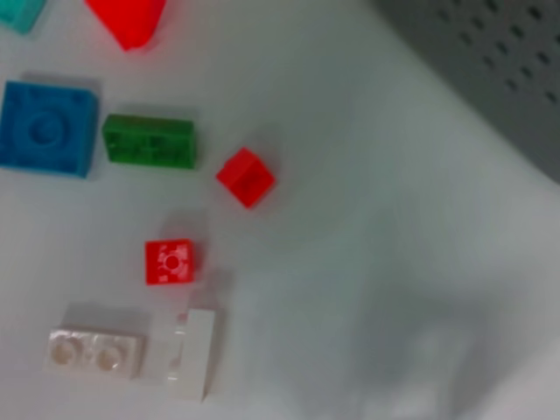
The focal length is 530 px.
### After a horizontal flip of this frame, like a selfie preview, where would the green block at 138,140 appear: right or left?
Right

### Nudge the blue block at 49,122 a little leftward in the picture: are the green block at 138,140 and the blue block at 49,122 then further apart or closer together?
Further apart

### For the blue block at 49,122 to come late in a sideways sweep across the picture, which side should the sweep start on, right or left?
Right

